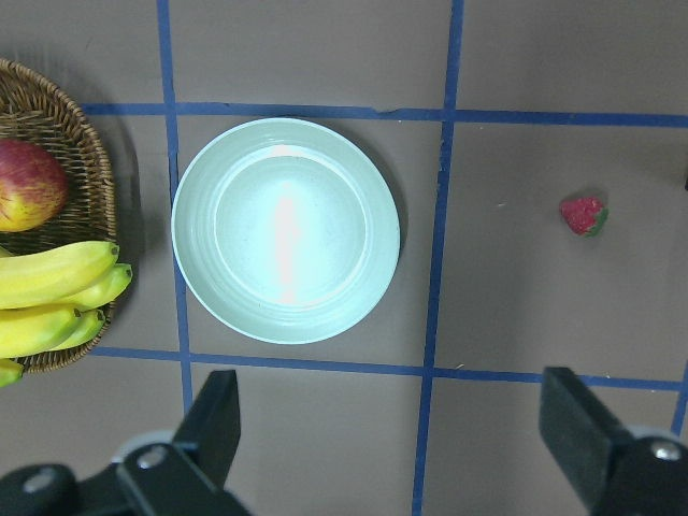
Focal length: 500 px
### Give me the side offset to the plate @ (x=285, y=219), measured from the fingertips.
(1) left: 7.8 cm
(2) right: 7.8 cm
(1) left: 7.8 cm

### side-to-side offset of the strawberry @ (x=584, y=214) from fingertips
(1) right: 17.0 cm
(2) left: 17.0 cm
(1) right: 17.0 cm

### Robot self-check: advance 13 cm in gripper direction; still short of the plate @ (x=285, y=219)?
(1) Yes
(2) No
(1) Yes

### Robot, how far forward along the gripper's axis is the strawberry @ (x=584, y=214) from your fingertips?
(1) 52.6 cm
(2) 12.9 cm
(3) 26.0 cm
(3) 26.0 cm

